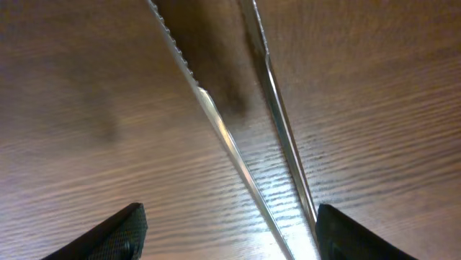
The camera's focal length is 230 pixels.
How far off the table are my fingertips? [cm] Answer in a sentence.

The tool tip's height over the table is 4.6 centimeters.

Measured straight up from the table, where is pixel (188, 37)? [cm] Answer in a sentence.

Relative to the table, the height of pixel (188, 37) is 0.0 centimeters.

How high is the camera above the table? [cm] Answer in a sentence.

The lens's height over the table is 12.7 centimeters.

